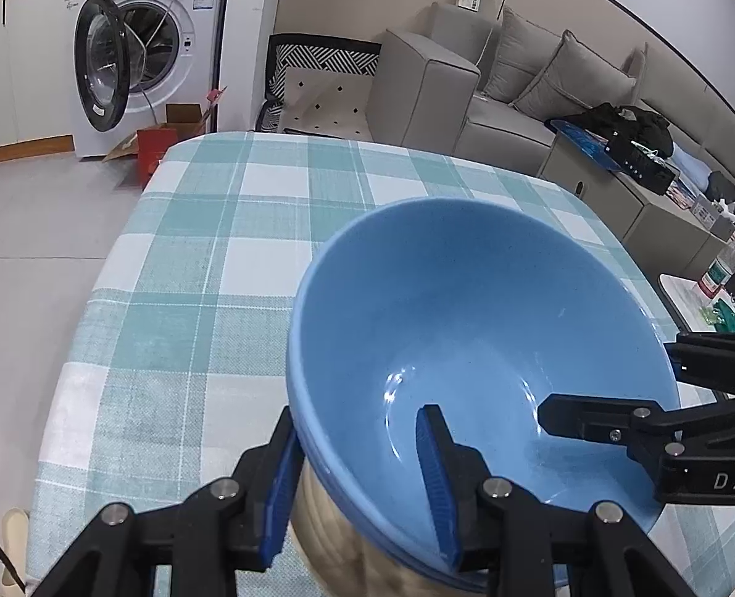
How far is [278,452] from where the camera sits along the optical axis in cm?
9.1

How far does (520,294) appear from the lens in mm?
195

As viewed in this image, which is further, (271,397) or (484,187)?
(484,187)

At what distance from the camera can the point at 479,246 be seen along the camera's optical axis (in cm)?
18.9

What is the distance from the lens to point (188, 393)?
0.217 metres

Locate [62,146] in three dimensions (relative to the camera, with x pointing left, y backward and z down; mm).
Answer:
(1338, -1161, -697)

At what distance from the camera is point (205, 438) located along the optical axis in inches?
7.88

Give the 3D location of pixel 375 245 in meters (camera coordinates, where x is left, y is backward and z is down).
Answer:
(-0.003, -0.163, -0.023)

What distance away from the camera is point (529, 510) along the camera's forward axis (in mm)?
65

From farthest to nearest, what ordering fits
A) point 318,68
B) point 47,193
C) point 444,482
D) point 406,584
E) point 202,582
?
point 318,68, point 47,193, point 406,584, point 444,482, point 202,582

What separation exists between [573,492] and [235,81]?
4.699 feet

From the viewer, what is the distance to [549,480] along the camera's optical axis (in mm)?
155

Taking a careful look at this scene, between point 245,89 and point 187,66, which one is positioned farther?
point 245,89

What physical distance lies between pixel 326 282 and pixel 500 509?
0.098m

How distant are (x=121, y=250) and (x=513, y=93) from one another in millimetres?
1682

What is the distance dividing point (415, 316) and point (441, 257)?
0.106 ft

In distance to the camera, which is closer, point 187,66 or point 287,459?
point 287,459

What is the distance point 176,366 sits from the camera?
0.746ft

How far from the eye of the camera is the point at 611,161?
2.543 ft

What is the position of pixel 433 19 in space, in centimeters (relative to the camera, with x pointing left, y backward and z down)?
(-30.1, -135.5, -126.8)

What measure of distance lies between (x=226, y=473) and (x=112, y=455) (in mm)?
74

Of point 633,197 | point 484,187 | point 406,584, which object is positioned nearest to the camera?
point 406,584

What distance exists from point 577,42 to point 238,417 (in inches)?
65.60
